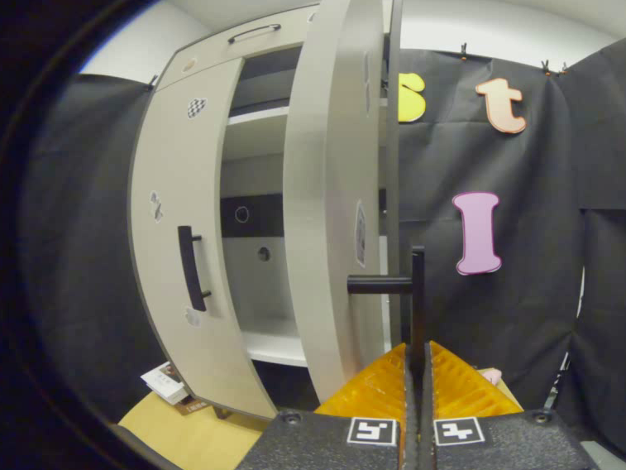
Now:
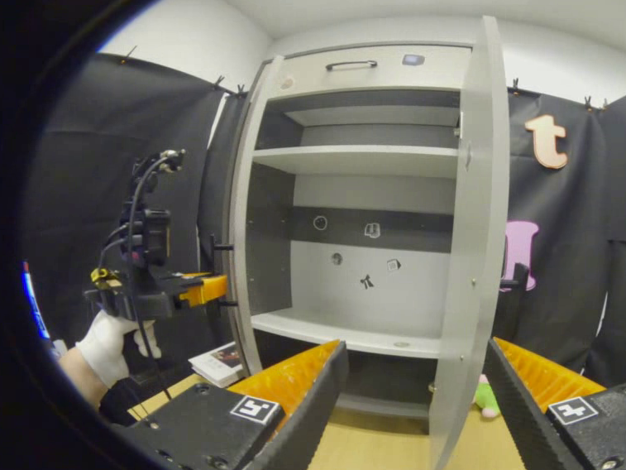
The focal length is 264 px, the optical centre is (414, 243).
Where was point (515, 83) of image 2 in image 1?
[463, 48]
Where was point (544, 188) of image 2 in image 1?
[502, 155]
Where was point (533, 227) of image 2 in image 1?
[493, 198]
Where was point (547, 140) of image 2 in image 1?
[502, 104]
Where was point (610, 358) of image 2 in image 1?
[597, 342]
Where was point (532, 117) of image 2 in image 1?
[483, 80]
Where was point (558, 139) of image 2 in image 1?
[514, 102]
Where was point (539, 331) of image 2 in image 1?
[512, 316]
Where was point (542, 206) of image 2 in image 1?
[501, 175]
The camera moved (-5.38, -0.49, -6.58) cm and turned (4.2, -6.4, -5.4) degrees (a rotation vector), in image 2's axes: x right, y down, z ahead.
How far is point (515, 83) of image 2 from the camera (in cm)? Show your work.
Match in image 1: (463, 48)
Lens distortion: too large to triangulate
Depth ≈ 59.3 cm
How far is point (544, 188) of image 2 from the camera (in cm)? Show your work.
Match in image 1: (502, 155)
Lens distortion: too large to triangulate
Depth ≈ 65.3 cm
